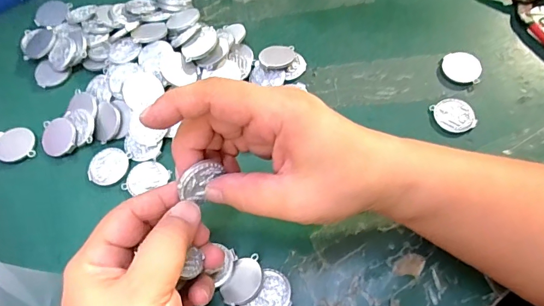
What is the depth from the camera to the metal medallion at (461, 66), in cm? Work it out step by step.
Edge pixels: (440, 67), (482, 67)
Physical size across the line of sight ≈ 3.4 cm
Apparent size = 482 − 440 = 42 px
Focal length ≈ 420 px
Depth = focal length × physical size / apparent size = 420 × 3.4 / 42 = 34.0 cm
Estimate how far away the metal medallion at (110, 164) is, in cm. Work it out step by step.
Edge pixels: (88, 167), (128, 166)
Physical size across the line of sight ≈ 3.0 cm
Apparent size = √((128 − 88)² + (167 − 166)²) = 40 px
Depth = focal length × physical size / apparent size = 420 × 3.0 / 40 = 31.5 cm
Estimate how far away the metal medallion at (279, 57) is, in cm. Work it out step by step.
Edge pixels: (258, 56), (295, 56)
Physical size across the line of sight ≈ 3.1 cm
Apparent size = 295 − 258 = 37 px
Depth = focal length × physical size / apparent size = 420 × 3.1 / 37 = 35.2 cm
